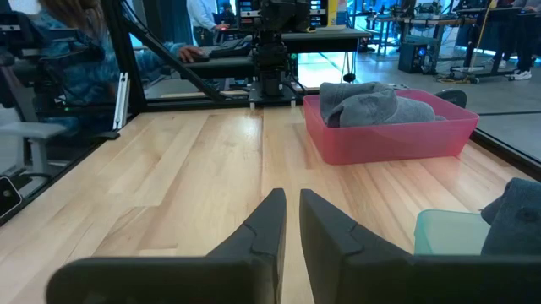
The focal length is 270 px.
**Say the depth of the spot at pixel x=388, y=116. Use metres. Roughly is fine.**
0.43 m.

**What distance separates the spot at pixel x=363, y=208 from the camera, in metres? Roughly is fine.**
0.34 m.

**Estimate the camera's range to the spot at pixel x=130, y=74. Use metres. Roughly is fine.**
0.67 m.

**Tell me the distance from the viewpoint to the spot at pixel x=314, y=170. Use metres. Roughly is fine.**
0.43 m.

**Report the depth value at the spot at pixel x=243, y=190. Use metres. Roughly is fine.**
0.39 m.

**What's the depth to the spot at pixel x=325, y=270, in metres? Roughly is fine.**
0.08 m.

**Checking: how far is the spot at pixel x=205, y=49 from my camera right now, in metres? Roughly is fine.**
1.10 m.

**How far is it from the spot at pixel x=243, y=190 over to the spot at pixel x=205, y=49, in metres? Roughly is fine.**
0.88 m.

